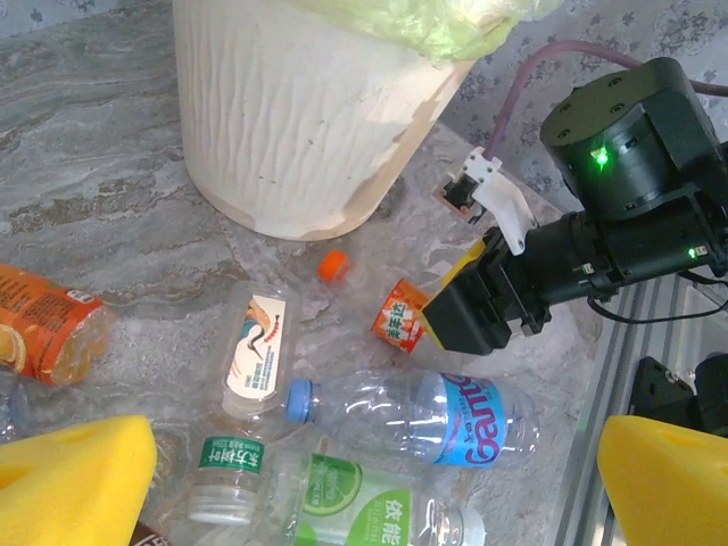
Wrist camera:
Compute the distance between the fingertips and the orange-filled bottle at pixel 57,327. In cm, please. about 26.2 centimetres
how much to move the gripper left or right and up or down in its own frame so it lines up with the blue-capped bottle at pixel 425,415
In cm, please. right by 3.8 centimetres / down by 16.5 centimetres
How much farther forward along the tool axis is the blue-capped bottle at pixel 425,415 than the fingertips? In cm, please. about 18.4 centimetres
